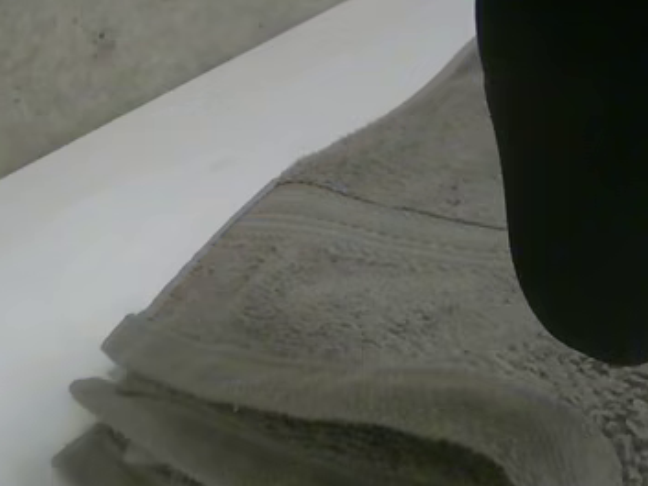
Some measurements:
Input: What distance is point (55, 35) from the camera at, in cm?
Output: Roughly 60.2 cm from the viewpoint.
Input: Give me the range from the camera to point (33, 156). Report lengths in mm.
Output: I'd say 613 mm.
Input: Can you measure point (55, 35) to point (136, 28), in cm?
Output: Looks like 7.8 cm.
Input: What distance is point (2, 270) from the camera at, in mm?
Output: Point (2, 270) sits about 441 mm away.
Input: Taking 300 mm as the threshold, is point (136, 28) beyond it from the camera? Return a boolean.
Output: True
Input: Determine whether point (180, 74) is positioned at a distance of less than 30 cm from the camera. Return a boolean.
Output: False
